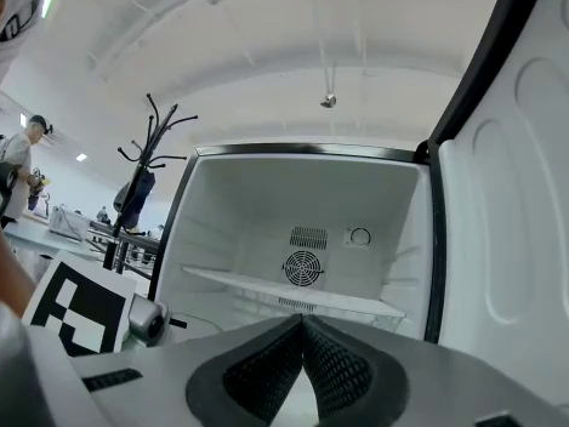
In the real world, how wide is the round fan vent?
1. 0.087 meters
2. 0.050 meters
1. 0.087 meters
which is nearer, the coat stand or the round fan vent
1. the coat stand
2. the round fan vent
2. the round fan vent
